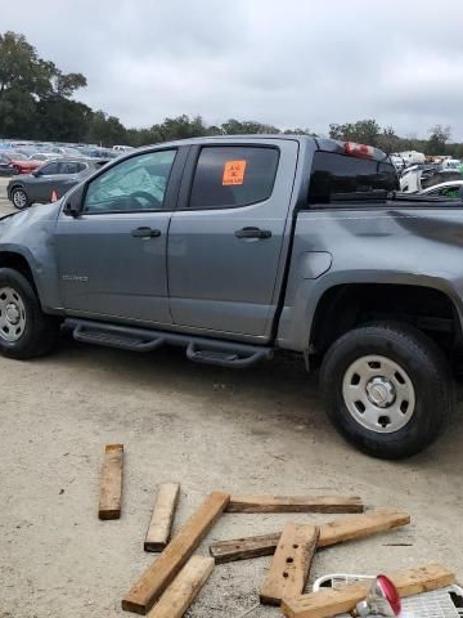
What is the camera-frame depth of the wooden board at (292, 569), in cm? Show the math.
Opposite edges: (307, 524), (276, 605)
Real span across the view ~ 36.9 cm
Span in the image = sqrt((307 - 276)**2 + (605 - 524)**2) = 87 px
Focal length ~ 660 px
Depth = focal length * real span / span in the image = 660 * 36.9 / 87 = 279.9 cm
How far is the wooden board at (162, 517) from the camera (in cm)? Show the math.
Opposite edges: (171, 482), (153, 552)
Real span across the view ~ 34.3 cm
Span in the image = sqrt((171 - 153)**2 + (552 - 482)**2) = 72 px
Depth = focal length * real span / span in the image = 660 * 34.3 / 72 = 314.4 cm
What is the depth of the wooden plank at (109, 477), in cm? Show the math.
Opposite edges: (114, 443), (109, 520)
Real span across the view ~ 39.7 cm
Span in the image = sqrt((114 - 109)**2 + (520 - 443)**2) = 77 px
Depth = focal length * real span / span in the image = 660 * 39.7 / 77 = 340.3 cm
